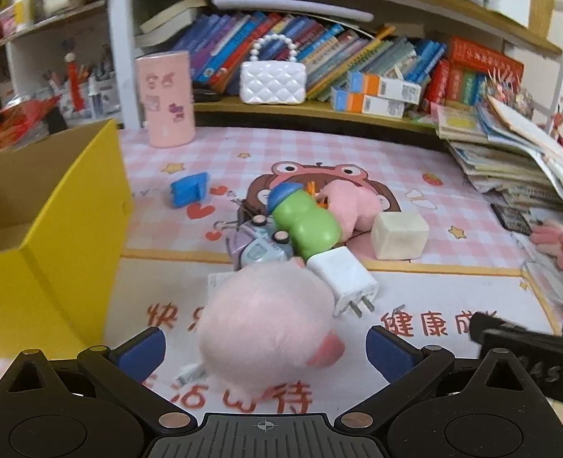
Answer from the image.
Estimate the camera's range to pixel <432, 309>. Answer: Depth: 10.0 inches.
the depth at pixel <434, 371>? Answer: 3.0 inches.
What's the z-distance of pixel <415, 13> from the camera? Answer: About 21.2 inches from the camera.
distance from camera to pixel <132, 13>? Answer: Estimated at 17.8 inches.
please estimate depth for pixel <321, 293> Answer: Somewhere near 6.9 inches.
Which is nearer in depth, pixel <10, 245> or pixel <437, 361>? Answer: The closer one is pixel <437, 361>.
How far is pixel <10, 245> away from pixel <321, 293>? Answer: Best guess: 15.2 inches.
